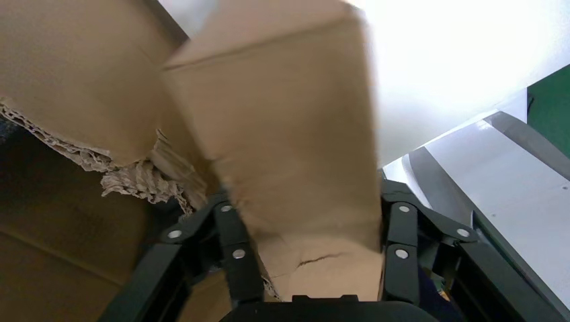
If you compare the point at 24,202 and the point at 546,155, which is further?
the point at 546,155

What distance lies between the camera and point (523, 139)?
0.674 meters

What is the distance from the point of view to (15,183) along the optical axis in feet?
1.153

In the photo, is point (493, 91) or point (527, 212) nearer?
point (493, 91)

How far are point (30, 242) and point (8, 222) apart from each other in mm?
32

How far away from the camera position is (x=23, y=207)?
0.349m

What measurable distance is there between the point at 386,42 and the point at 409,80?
2.67 inches

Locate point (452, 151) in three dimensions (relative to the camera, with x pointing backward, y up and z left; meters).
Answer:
(-0.729, 0.032, -0.417)

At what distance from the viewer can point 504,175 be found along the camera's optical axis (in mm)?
645

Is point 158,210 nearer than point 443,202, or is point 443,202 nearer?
point 158,210

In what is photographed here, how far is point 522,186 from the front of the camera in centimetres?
61.8

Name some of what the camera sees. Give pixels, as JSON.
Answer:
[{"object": "box", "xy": [289, 133]}]

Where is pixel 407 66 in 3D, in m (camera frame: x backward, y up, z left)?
(-0.371, 0.125, -0.156)

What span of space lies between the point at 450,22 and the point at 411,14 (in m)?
0.052

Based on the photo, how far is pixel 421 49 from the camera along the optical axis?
35.9 centimetres

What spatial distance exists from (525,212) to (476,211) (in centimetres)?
8.4

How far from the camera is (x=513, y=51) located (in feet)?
1.250

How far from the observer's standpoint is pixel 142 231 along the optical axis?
0.475m
